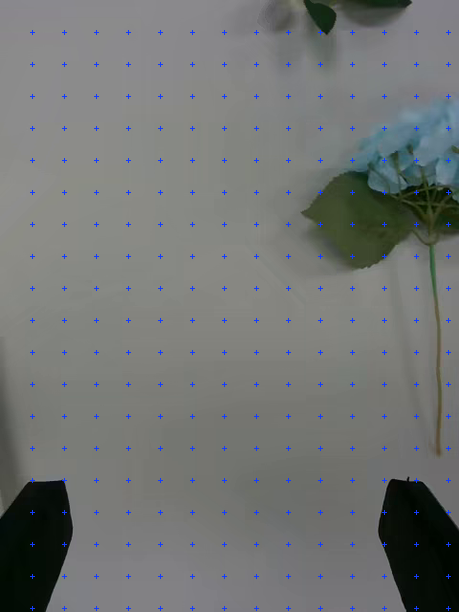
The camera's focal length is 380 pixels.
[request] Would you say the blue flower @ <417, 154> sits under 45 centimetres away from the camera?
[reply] yes
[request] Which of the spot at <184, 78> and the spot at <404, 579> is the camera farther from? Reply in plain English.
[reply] It's the spot at <184, 78>.
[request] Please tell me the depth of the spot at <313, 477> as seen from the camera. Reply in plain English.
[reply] Somewhere near 34.2 centimetres.
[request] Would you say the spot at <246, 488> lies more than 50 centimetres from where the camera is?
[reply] no
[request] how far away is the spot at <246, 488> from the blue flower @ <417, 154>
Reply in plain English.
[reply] approx 31.2 centimetres
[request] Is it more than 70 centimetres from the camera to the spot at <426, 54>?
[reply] no
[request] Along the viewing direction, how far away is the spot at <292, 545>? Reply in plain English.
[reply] Approximately 33.8 centimetres.
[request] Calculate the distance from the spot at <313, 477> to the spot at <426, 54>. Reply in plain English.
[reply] 42.4 centimetres or so.
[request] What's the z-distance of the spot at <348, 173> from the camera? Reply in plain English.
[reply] About 33.4 centimetres.
